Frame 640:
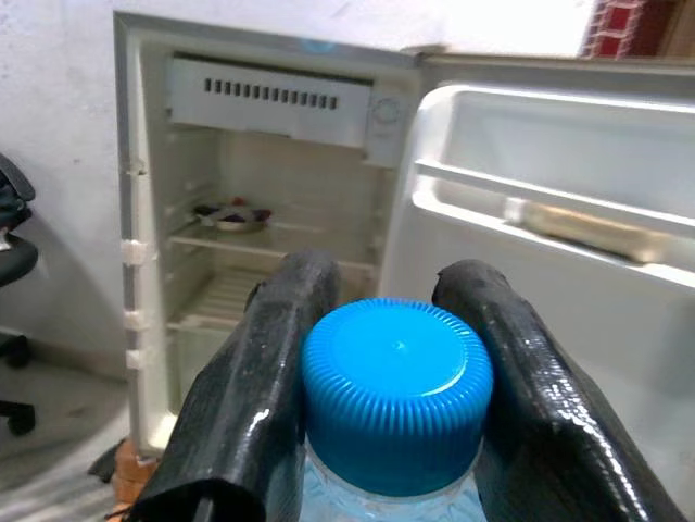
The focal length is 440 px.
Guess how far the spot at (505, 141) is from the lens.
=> 505 mm
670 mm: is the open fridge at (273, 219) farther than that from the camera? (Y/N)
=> Y
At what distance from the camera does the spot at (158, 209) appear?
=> 732 mm
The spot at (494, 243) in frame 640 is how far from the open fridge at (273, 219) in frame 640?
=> 529 mm
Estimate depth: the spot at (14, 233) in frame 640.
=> 1184 mm
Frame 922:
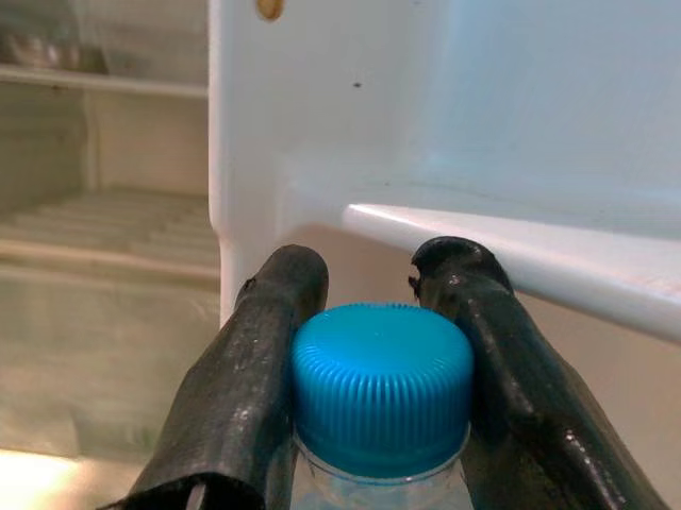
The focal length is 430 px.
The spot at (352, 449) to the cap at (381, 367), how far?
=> 12 mm
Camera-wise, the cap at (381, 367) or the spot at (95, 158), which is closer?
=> The cap at (381, 367)
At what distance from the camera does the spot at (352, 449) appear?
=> 61 mm
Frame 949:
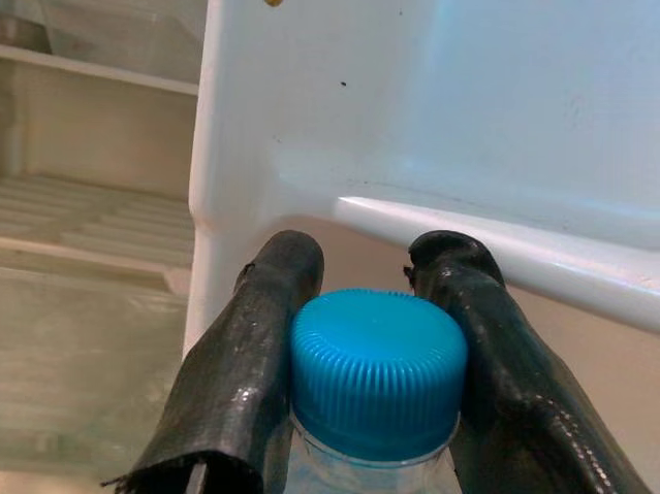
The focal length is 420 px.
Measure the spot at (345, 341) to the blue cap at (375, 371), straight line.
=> 7 mm
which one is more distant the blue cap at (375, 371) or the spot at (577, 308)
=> The spot at (577, 308)
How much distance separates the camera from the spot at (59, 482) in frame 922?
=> 411 mm
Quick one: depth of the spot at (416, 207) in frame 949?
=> 104 mm
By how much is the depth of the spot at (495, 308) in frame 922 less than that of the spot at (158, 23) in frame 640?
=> 539 mm
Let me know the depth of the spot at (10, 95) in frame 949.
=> 525 mm
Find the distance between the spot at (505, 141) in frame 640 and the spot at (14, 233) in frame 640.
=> 1285 mm
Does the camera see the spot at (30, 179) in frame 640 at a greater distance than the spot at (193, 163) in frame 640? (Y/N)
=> Y
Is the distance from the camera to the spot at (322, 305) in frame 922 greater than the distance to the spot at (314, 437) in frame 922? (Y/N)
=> Y
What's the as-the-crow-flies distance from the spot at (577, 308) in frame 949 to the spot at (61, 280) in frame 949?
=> 383 mm
